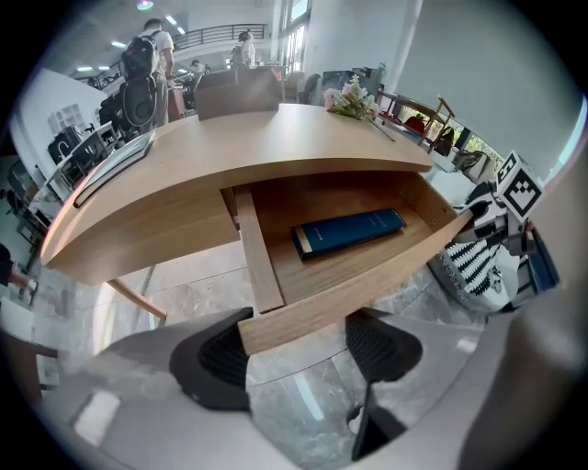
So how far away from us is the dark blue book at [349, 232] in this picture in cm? approx. 15.7 cm
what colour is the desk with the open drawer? it's a light wood brown.
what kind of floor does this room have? shiny grey tiles
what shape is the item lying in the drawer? it's a long, flat rectangle.
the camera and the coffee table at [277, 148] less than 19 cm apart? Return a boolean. true
